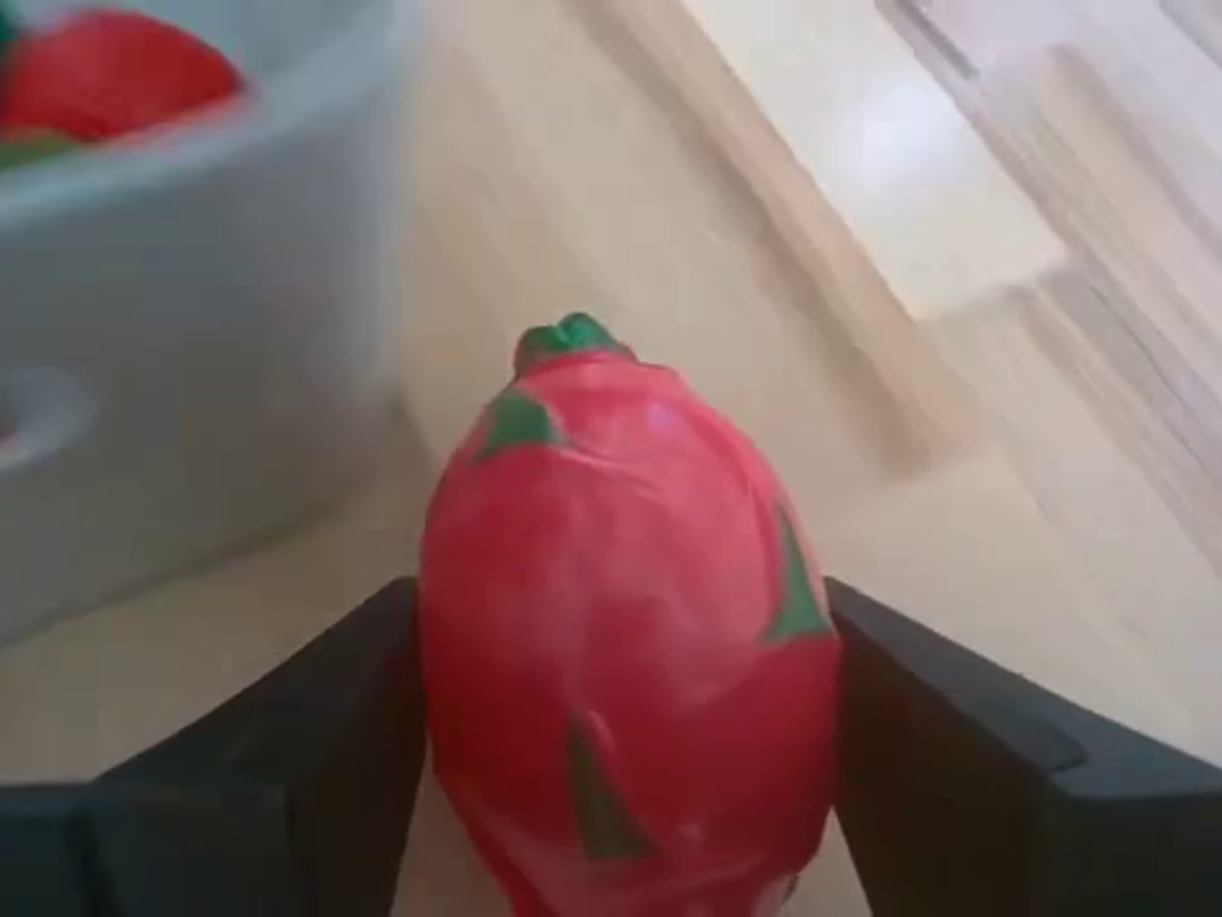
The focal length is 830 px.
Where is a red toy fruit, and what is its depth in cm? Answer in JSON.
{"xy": [635, 648], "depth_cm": 7.5}
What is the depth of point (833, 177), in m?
0.167
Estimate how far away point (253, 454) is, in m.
0.096
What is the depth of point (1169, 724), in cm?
12.5
